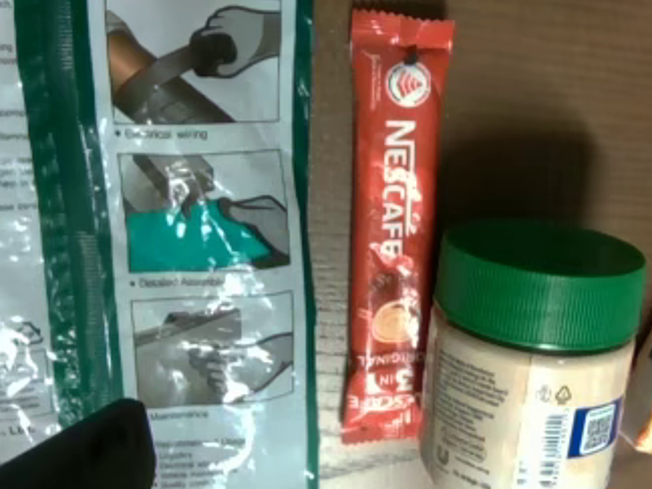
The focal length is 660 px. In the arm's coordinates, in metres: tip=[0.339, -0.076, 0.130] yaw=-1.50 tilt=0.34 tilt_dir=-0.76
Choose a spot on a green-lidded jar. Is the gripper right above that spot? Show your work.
Green-lidded jar: pixel (540, 292)
Going straight down, the gripper lands at: (317, 213)
Gap right in the image ≈ 0.054 m
Gap up in the image ≈ -0.011 m
Image right, in the arm's axes = (cos(yaw), sin(yaw)) = (cos(-1.50), sin(-1.50)) = (0.071, -0.997)
Image up, in the arm's axes = (-sin(yaw), cos(yaw)) = (0.997, 0.071)
Move = gap right * image right + gap up * image up = 0.054 * (0.071, -0.997) + (-0.011) * (0.997, 0.071) = (-0.007, -0.055) m
Goal = tip + move = (0.339, -0.076) + (-0.007, -0.055) = (0.332, -0.131) m
Distance to move = sqrt((-0.007)^2 + (-0.055)^2) = 0.055 m
Lined up (within 0.02 m)? 0.055 >= 0.02, so no
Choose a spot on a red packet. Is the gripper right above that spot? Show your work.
Red packet: pixel (401, 47)
Going straight down, the gripper lands at: (317, 213)
Gap right in the image ≈ 0.027 m
Gap up in the image ≈ 0.055 m
Image right, in the arm's axes = (cos(yaw), sin(yaw)) = (cos(-1.50), sin(-1.50)) = (0.071, -0.997)
Image up, in the arm's axes = (-sin(yaw), cos(yaw)) = (0.997, 0.071)
Move = gap right * image right + gap up * image up = 0.027 * (0.071, -0.997) + 0.055 * (0.997, 0.071) = (0.057, -0.023) m
Goal = tip + move = (0.339, -0.076) + (0.057, -0.023) = (0.396, -0.099) m
Distance to move = sqrt(0.057^2 + (-0.023)^2) = 0.061 m
Lined up (within 0.02 m)? 0.061 >= 0.02, so no
